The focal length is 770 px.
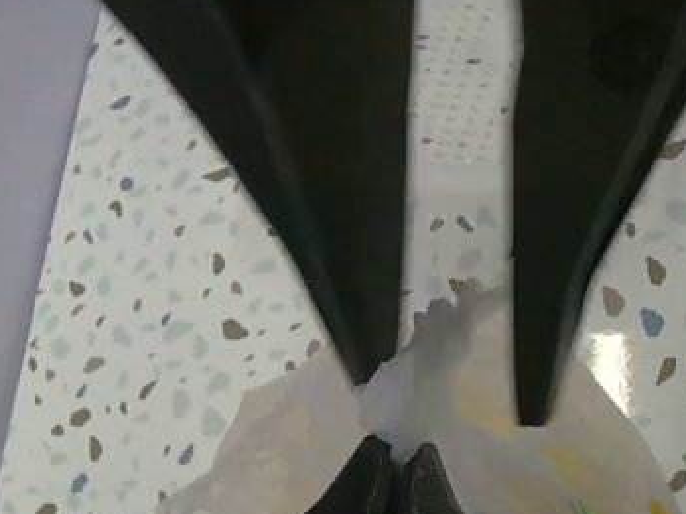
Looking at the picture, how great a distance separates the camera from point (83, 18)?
776 mm

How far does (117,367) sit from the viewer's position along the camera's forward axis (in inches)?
23.30

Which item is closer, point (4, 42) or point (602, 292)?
point (602, 292)

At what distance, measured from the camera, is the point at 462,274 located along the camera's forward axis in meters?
0.493

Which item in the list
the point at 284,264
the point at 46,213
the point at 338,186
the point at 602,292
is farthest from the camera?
the point at 46,213

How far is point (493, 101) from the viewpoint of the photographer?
53.7 centimetres

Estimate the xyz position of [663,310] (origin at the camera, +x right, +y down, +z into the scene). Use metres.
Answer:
(0.185, 0.030, 0.424)

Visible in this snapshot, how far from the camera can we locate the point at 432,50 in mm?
582

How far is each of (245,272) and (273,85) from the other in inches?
18.86

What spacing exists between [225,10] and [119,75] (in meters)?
0.685

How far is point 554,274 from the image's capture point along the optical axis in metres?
0.108

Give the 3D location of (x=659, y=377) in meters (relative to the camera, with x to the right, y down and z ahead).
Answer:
(0.177, 0.067, 0.409)

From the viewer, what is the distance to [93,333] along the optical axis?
617mm

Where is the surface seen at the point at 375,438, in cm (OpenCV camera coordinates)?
(0.6, 3.3, 13.9)

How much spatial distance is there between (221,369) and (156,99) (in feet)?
0.895

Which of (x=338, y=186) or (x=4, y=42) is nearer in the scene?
(x=338, y=186)

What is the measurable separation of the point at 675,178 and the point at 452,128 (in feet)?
0.521

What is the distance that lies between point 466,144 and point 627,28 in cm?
45.9

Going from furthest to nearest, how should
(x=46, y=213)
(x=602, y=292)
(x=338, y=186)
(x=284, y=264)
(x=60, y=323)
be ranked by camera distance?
(x=46, y=213), (x=60, y=323), (x=284, y=264), (x=602, y=292), (x=338, y=186)

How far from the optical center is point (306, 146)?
109mm

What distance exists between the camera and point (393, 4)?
0.128 metres

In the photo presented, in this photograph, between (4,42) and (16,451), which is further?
(4,42)
